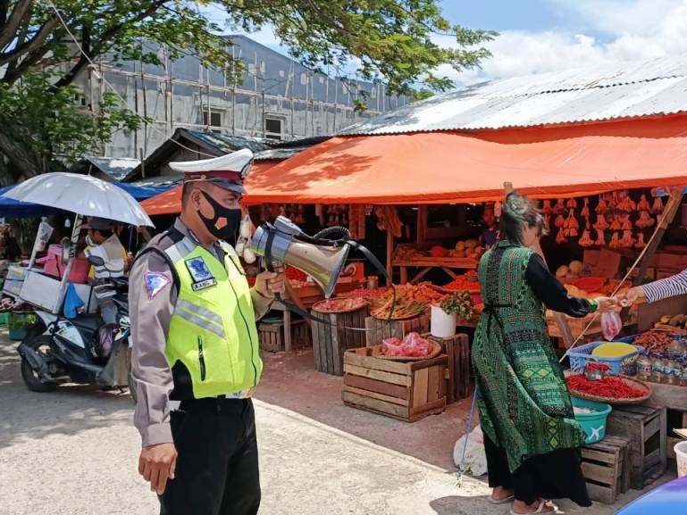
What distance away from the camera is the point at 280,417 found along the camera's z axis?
6.54 meters

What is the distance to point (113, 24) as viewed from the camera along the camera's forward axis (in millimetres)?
13905

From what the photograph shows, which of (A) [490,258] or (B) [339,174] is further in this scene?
(B) [339,174]

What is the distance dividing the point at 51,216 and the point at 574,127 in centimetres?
1018

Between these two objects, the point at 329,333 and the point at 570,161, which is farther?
the point at 329,333

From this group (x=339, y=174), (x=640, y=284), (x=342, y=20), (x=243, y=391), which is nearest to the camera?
(x=243, y=391)

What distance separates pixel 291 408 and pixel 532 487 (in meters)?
3.22

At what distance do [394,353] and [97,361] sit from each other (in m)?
3.21

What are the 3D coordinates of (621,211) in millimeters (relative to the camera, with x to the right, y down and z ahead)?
(3289, -550, 7686)

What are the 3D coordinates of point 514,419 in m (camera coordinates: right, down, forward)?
(1.05, 1.00, 4.02)

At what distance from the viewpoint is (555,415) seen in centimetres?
393

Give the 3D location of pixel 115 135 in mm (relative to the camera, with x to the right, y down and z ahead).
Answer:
(-8032, -4324, 23683)

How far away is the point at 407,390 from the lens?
624 cm

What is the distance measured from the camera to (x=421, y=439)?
5.80 metres

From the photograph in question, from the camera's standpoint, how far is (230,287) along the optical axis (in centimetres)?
276

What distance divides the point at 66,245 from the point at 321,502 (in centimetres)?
617

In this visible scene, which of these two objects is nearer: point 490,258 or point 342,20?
point 490,258

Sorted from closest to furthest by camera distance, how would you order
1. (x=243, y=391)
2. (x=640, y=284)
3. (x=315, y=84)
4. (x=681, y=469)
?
(x=243, y=391), (x=681, y=469), (x=640, y=284), (x=315, y=84)

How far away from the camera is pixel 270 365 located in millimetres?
8845

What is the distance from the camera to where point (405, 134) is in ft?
30.8

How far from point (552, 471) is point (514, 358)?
29.6 inches

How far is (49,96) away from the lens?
1354cm

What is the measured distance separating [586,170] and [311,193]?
9.86 feet
